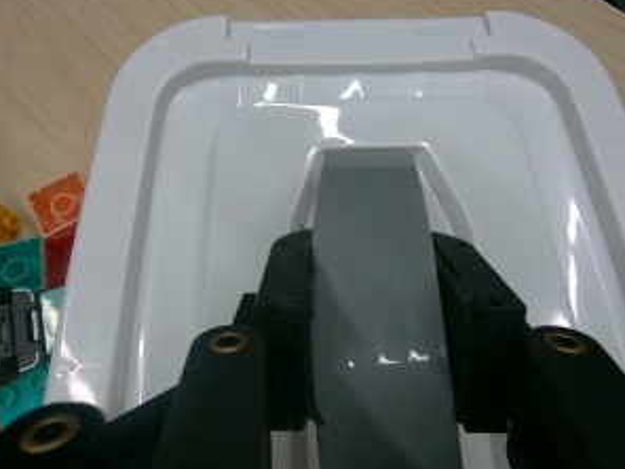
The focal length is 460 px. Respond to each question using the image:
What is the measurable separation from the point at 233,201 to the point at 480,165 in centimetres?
9.0

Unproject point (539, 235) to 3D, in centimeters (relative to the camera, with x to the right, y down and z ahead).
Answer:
(7.9, 0.0, 15.6)

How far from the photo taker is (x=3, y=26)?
0.343 metres

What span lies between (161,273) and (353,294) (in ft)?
0.244

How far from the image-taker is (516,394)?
0.235 feet

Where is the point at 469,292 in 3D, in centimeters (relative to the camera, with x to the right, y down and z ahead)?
(2.7, 1.0, 7.8)

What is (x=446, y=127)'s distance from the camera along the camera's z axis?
0.169 metres

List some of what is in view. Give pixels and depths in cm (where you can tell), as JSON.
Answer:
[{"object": "lid", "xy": [611, 248]}, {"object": "flat grey handle", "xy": [379, 292], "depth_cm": 8.7}]

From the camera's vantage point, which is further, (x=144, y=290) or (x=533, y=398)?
(x=144, y=290)

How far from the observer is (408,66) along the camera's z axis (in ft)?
0.568

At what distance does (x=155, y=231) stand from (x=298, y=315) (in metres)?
0.090

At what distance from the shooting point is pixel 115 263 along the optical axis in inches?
5.22

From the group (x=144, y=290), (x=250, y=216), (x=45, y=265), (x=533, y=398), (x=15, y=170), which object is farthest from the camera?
(x=15, y=170)

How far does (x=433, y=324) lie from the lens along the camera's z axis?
8.3 centimetres

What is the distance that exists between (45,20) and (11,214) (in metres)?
0.168

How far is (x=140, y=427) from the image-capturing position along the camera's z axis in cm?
6.6

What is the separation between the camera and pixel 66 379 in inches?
4.51

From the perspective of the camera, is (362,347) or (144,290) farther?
(144,290)
